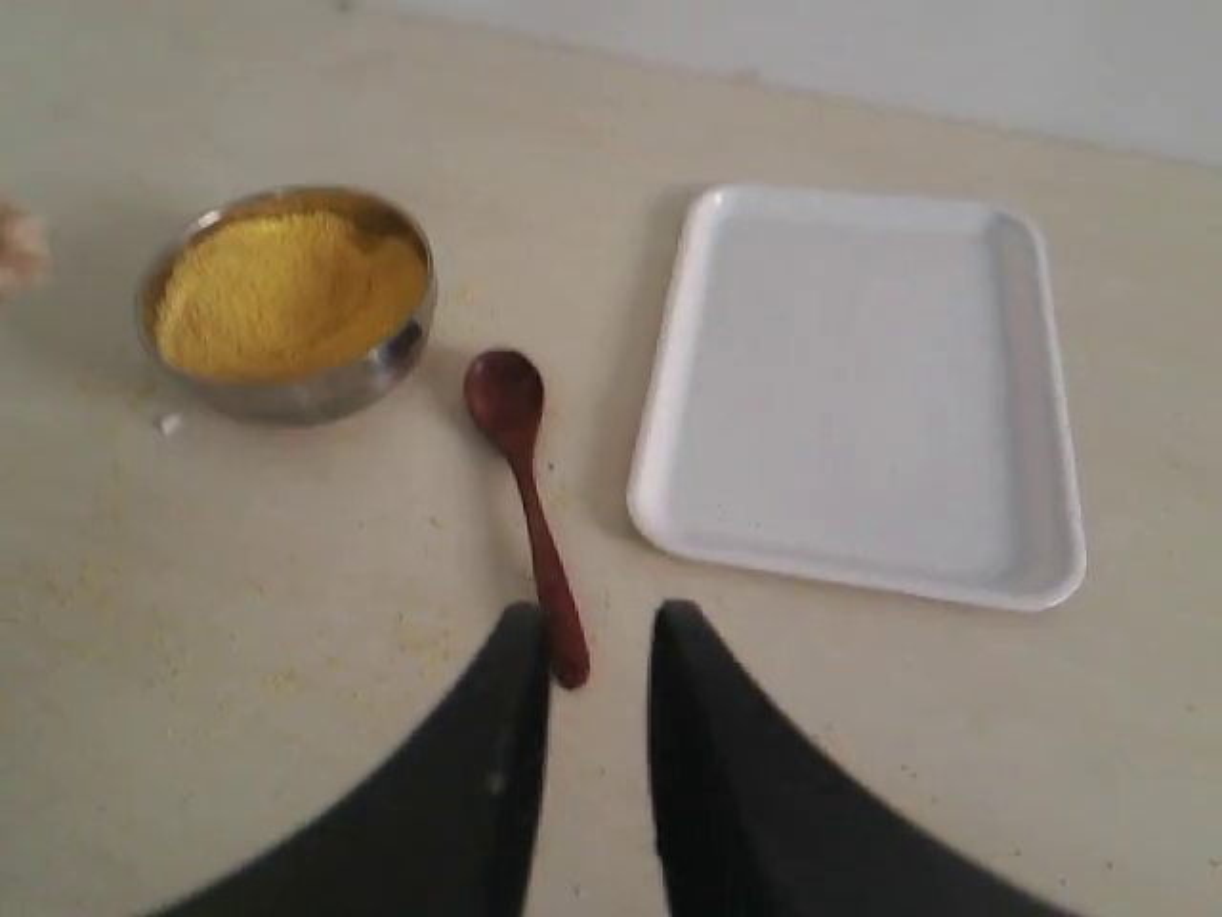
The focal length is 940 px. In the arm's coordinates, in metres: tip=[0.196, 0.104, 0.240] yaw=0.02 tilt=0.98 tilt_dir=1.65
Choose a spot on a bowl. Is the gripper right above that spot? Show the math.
Bowl: pixel (325, 396)
Spot straight below the gripper: below the picture
Error right in the picture: about -0.141 m
Error up in the picture: about 0.214 m
Picture right, in the arm's axes = (cos(yaw), sin(yaw)) = (cos(0.02), sin(0.02)) = (1.000, 0.020)
Picture up, in the arm's axes = (-sin(yaw), cos(yaw)) = (-0.020, 1.000)
Move = error right * picture right + error up * picture up = -0.141 * (1.000, 0.020) + 0.214 * (-0.020, 1.000) = (-0.145, 0.211) m
New position = tip + move = (0.196, 0.104) + (-0.145, 0.211) = (0.051, 0.315) m
Distance to move = sqrt((-0.145)^2 + 0.211^2) = 0.256 m
Lined up (within 0.02 m)? 0.256 >= 0.02, so no
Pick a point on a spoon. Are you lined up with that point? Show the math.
Spoon: pixel (503, 386)
Spot straight below the gripper: below the picture
Error right in the picture: about -0.067 m
Error up in the picture: about 0.241 m
Picture right, in the arm's axes = (cos(yaw), sin(yaw)) = (cos(0.02), sin(0.02)) = (1.000, 0.020)
Picture up, in the arm's axes = (-sin(yaw), cos(yaw)) = (-0.020, 1.000)
Move = error right * picture right + error up * picture up = -0.067 * (1.000, 0.020) + 0.241 * (-0.020, 1.000) = (-0.072, 0.240) m
New position = tip + move = (0.196, 0.104) + (-0.072, 0.240) = (0.124, 0.344) m
Distance to move = sqrt((-0.072)^2 + 0.240^2) = 0.251 m
Lined up (within 0.02 m)? 0.251 >= 0.02, so no
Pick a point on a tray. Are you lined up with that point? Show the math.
Tray: pixel (854, 425)
Spot straight below the gripper: below the picture
Error right in the picture: about 0.104 m
Error up in the picture: about 0.221 m
Picture right, in the arm's axes = (cos(yaw), sin(yaw)) = (cos(0.02), sin(0.02)) = (1.000, 0.020)
Picture up, in the arm's axes = (-sin(yaw), cos(yaw)) = (-0.020, 1.000)
Move = error right * picture right + error up * picture up = 0.104 * (1.000, 0.020) + 0.221 * (-0.020, 1.000) = (0.100, 0.223) m
New position = tip + move = (0.196, 0.104) + (0.100, 0.223) = (0.296, 0.327) m
Distance to move = sqrt(0.100^2 + 0.223^2) = 0.244 m
Lined up (within 0.02 m)? 0.244 >= 0.02, so no
